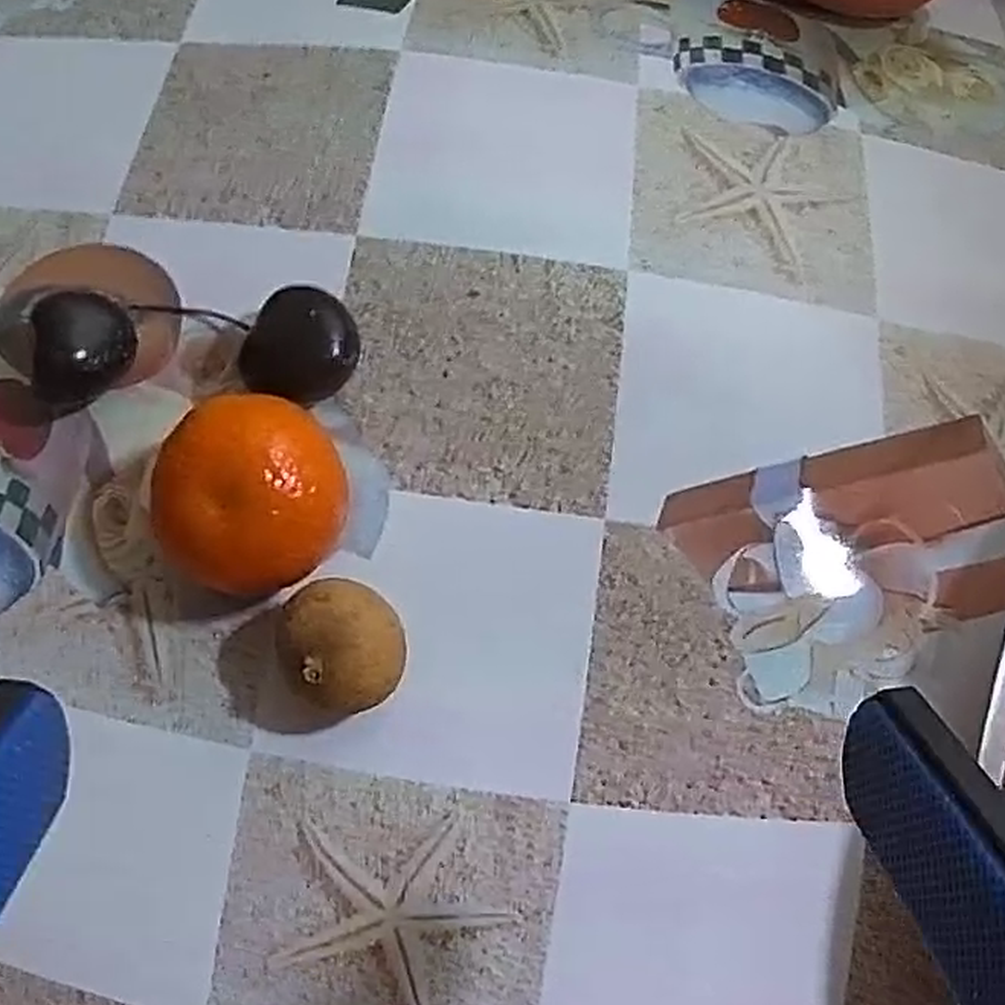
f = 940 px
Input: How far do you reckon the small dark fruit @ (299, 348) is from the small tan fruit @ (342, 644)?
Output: 6.5 cm
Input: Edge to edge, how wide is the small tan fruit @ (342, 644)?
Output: 2.4 cm
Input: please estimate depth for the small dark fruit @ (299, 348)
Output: 19.9 cm
